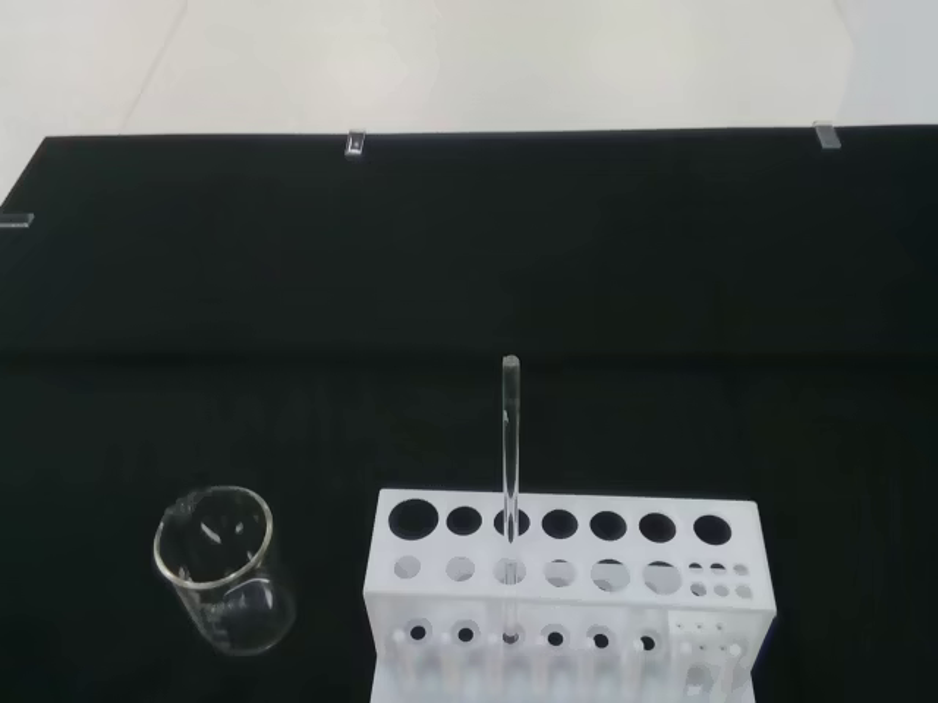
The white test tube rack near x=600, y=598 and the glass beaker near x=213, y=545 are 24 cm apart.
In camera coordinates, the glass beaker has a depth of 56 cm.
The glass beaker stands 10 cm high.
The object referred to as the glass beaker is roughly 11 cm long.
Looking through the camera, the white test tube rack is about 49 cm away.
